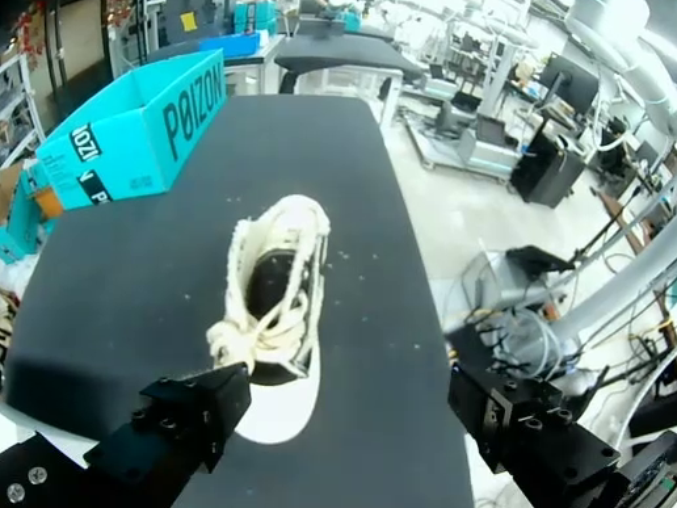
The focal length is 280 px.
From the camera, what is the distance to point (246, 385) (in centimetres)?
10.1

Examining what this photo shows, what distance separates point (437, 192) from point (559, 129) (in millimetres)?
1297

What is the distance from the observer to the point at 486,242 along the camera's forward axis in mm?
1474

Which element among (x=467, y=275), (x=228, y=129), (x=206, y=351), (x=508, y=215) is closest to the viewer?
(x=206, y=351)

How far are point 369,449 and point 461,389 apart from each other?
175 mm

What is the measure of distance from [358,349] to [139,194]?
16.73 inches

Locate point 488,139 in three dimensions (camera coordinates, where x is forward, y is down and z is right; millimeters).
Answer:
(1654, -839, 1053)

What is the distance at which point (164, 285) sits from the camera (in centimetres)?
29.1

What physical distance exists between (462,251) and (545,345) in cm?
77.7

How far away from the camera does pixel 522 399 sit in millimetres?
61

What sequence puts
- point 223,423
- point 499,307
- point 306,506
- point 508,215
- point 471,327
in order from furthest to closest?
point 508,215 → point 471,327 → point 499,307 → point 306,506 → point 223,423

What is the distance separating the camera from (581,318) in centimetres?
63.5

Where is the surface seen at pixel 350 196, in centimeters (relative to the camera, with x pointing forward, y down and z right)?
(41.6, -8.8, 1.8)

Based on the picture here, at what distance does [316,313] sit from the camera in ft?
0.767

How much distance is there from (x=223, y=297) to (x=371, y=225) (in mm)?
217

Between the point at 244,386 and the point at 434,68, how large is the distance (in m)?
3.636

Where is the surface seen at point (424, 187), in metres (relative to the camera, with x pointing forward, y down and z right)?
(1.703, -0.440, 0.550)

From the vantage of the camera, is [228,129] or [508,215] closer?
[228,129]

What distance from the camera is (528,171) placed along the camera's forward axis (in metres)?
1.739

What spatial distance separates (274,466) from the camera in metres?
0.191

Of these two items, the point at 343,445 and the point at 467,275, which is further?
the point at 467,275

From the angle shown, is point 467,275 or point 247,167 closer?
point 247,167

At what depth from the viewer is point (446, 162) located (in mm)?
1790
